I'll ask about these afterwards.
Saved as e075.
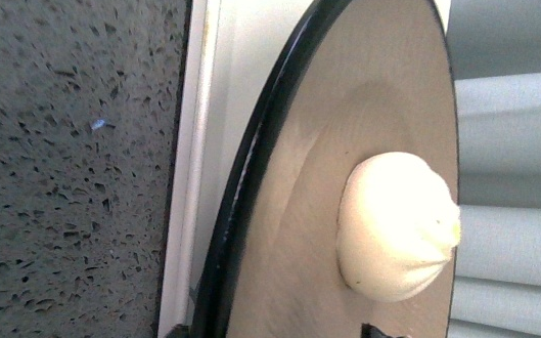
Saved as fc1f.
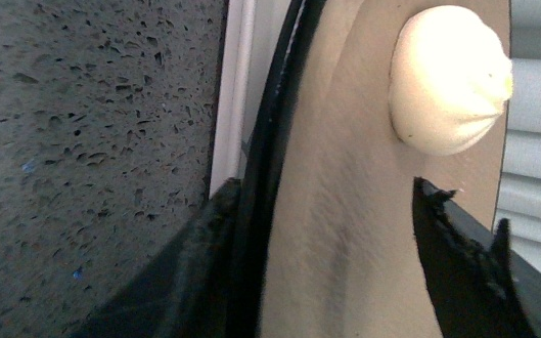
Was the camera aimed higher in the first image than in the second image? yes
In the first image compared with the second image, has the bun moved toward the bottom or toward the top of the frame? toward the bottom
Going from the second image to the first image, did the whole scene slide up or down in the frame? down
